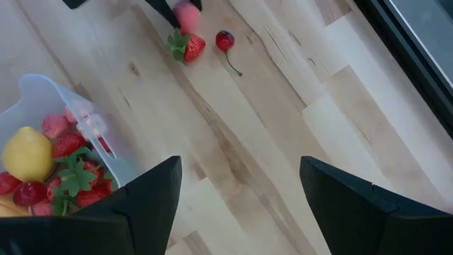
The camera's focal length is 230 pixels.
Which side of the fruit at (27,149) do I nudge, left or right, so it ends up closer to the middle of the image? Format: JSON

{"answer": "left"}

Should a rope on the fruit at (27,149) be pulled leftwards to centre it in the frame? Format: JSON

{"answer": "no"}

